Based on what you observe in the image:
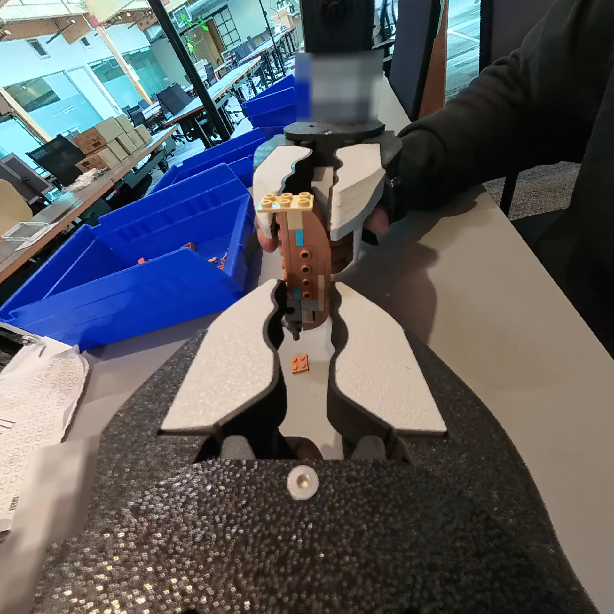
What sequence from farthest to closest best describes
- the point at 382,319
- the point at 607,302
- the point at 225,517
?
the point at 607,302
the point at 382,319
the point at 225,517

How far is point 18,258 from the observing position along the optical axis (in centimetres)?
129.0

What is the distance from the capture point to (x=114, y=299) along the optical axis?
0.953ft

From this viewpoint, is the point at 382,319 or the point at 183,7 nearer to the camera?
the point at 382,319

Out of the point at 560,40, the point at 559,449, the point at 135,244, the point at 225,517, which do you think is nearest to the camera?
the point at 225,517

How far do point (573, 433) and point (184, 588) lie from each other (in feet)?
0.674

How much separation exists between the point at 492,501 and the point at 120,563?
0.215 feet

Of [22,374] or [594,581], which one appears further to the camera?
[22,374]

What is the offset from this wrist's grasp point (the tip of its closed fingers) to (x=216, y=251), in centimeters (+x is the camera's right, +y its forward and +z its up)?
(-15.1, 28.7, 8.1)

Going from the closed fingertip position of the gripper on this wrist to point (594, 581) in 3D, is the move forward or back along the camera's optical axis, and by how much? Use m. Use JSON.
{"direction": "back", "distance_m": 0.027}

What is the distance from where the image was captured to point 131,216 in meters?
0.431

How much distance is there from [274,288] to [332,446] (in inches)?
5.31

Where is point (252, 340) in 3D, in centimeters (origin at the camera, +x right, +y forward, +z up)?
(-1.9, 8.8, -1.1)

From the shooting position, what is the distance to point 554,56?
8.75 inches

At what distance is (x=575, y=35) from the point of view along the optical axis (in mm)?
207

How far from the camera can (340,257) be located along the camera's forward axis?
0.230 meters

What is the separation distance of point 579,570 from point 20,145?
25.243 ft

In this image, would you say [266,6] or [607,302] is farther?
[266,6]

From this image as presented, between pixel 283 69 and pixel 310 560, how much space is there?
5.994 m

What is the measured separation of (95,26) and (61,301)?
7.925m

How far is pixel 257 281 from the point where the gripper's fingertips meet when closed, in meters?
0.214

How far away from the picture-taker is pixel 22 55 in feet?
15.237

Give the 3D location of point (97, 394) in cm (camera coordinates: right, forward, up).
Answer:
(-25.4, 31.2, -10.6)

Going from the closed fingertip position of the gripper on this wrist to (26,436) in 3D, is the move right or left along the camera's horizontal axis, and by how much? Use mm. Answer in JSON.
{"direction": "left", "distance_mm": 303}

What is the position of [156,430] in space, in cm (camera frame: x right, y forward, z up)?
(-3.5, 6.1, -2.9)

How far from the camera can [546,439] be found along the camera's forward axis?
15.0 cm

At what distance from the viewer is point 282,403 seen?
0.078 m
